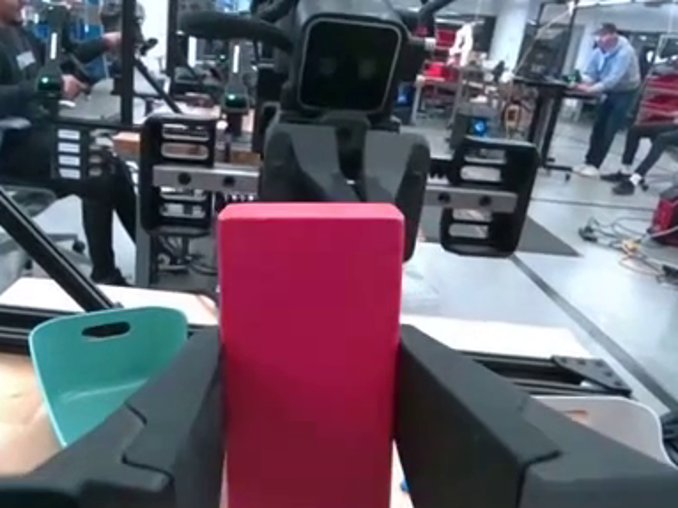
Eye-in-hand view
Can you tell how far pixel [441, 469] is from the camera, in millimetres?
The depth of pixel [441, 469] is 82 millimetres.
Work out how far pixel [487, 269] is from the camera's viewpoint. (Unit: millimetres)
The camera sees pixel [487, 269] at a depth of 3393 millimetres.
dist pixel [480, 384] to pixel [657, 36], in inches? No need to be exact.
The Euclidean distance from pixel [480, 384] to pixel [657, 36] measures 235 inches.
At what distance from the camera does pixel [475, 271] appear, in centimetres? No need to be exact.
The range from the camera to pixel [475, 271] is 333 centimetres.
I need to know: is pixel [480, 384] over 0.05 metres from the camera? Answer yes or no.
Yes
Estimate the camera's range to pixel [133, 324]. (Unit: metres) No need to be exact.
In camera coordinates, pixel [133, 324] has a depth of 0.53 metres.
